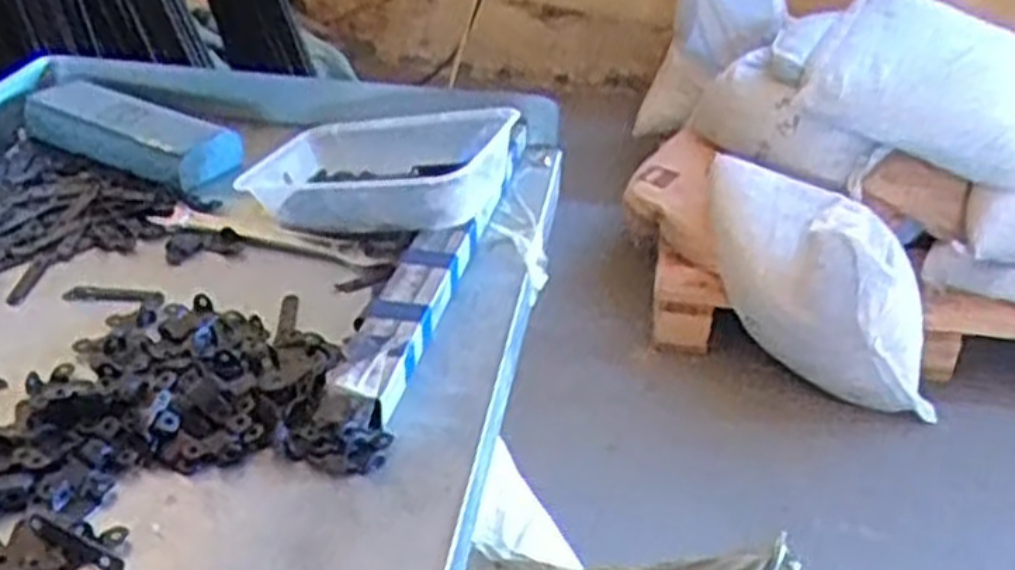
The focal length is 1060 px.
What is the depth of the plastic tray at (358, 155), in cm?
67.3
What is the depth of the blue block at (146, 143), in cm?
74.3
